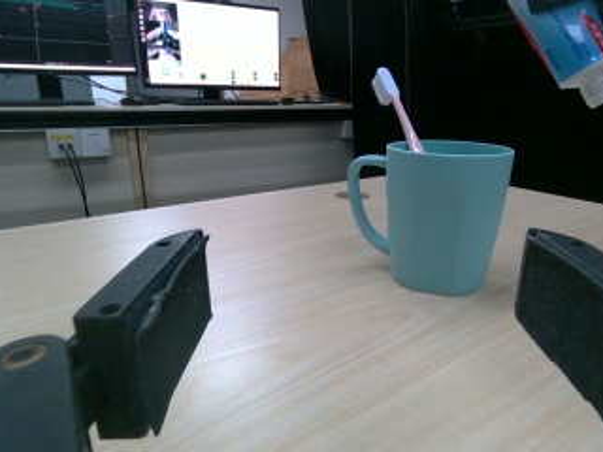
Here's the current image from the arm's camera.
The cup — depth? 258mm
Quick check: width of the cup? 109mm
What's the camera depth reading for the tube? 281mm
